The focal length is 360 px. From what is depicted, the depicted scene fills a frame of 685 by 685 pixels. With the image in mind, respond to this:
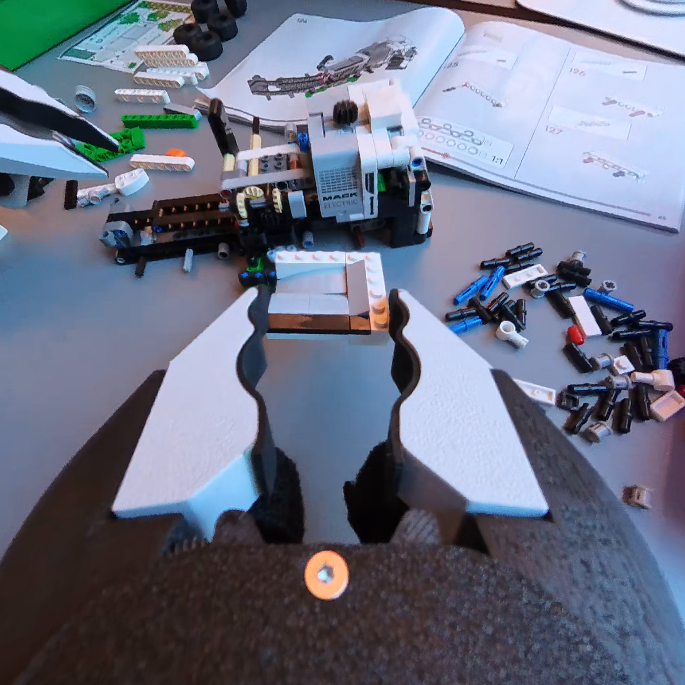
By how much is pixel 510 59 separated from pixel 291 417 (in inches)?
13.10

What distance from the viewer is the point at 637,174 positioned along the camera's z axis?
237mm

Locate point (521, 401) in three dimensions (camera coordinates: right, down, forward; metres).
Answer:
(0.041, 0.014, 0.085)

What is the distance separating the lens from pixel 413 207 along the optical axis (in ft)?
0.66

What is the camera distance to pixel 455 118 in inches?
10.37

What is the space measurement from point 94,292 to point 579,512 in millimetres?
275

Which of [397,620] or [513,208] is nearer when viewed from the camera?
[397,620]

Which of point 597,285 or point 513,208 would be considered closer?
point 597,285

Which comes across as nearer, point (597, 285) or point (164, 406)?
point (164, 406)

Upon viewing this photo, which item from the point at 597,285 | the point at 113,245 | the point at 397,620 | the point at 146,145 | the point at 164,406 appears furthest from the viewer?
the point at 146,145

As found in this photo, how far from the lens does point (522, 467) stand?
0.230 feet

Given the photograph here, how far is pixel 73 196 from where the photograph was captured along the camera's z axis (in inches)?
10.70

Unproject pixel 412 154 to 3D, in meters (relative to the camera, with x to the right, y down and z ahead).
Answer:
(0.035, -0.094, 0.175)

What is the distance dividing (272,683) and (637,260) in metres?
0.26

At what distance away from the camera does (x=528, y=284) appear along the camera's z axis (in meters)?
0.21

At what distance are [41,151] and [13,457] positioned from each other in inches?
6.70

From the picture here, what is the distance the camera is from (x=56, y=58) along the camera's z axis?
381mm

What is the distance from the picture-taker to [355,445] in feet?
0.58

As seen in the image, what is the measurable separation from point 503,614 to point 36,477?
0.23 m

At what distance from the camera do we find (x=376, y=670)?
4.3cm

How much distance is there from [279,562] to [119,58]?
0.52 metres

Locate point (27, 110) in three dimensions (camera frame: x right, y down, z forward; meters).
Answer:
(-0.191, -0.141, 0.206)

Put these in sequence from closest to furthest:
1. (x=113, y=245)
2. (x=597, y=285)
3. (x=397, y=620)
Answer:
(x=397, y=620) < (x=597, y=285) < (x=113, y=245)
